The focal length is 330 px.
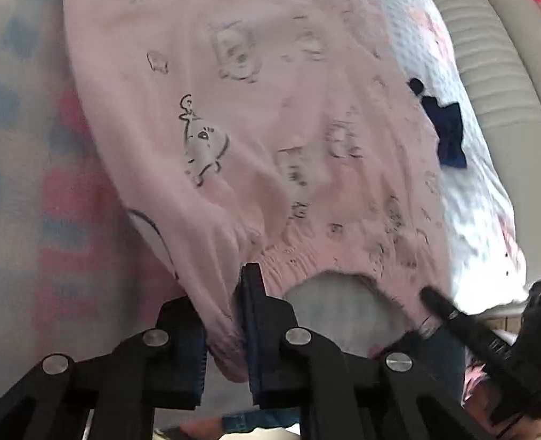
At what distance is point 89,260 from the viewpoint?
0.100 meters

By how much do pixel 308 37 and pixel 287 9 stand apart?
0.028 meters

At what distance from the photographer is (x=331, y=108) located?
0.222 metres

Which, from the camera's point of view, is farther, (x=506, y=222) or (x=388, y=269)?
(x=506, y=222)

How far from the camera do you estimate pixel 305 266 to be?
17.0 centimetres

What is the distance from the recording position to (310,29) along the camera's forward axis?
225 mm

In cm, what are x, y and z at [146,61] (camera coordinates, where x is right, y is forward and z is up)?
(-4.7, 11.0, 6.1)

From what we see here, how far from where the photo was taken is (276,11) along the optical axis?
192mm

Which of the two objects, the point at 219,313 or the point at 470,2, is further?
the point at 470,2

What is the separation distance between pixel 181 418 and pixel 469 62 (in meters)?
1.141

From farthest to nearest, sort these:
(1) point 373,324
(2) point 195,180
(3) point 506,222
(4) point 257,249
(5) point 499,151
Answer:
1. (5) point 499,151
2. (3) point 506,222
3. (1) point 373,324
4. (4) point 257,249
5. (2) point 195,180

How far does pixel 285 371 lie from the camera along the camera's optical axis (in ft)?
0.241

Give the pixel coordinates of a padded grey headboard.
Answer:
(514, 91)

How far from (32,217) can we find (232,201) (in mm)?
75

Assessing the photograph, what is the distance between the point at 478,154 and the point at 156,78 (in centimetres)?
77.4

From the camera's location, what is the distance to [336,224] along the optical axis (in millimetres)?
196

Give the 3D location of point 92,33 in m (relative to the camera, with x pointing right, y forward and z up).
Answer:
(-0.064, 0.094, 0.068)

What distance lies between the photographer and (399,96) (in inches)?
14.99
